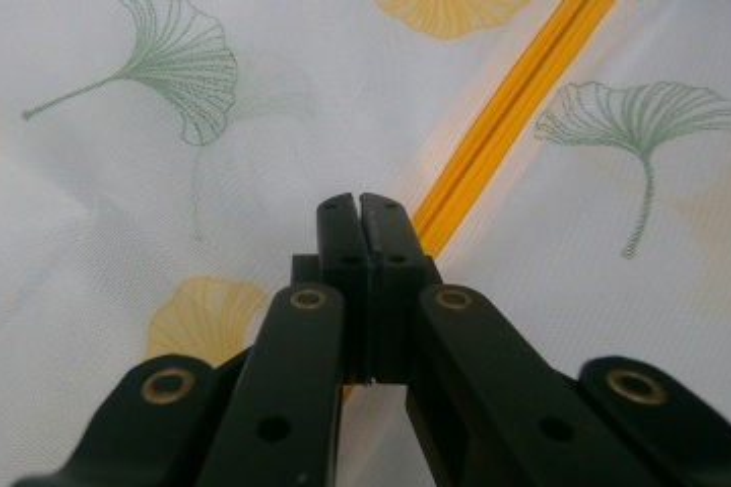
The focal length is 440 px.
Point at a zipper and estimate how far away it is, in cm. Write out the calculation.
Pixel: (559, 43)
Edges: (487, 103), (522, 128)
Size in pixels = √((522 - 487)² + (128 - 103)²) = 43 px
Actual size ≈ 1.2 cm
Distance from the camera = focal length × actual size / size in pixels = 440 × 1.2 / 43 = 12.3 cm
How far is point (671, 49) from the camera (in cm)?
13.6
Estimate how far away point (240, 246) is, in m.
0.11
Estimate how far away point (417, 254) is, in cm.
8.1
